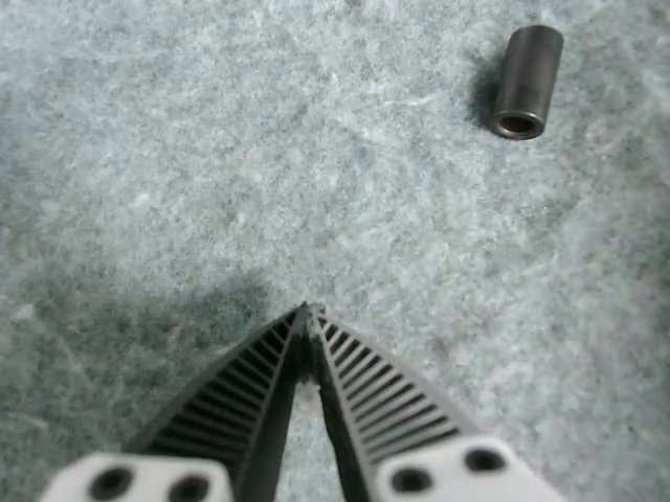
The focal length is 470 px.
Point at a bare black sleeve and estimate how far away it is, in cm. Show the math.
Position in the image: (525, 83)
Endpoints: (512, 138), (541, 26)
Size in the image = sqrt((541 - 512)^2 + (138 - 26)^2) = 116 px
Physical size: about 3.7 cm
Depth = focal length * physical size / size in the image = 470 * 3.7 / 116 = 15.0 cm
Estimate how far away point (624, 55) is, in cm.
16.7
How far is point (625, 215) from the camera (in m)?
0.154
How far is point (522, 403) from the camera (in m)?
0.143
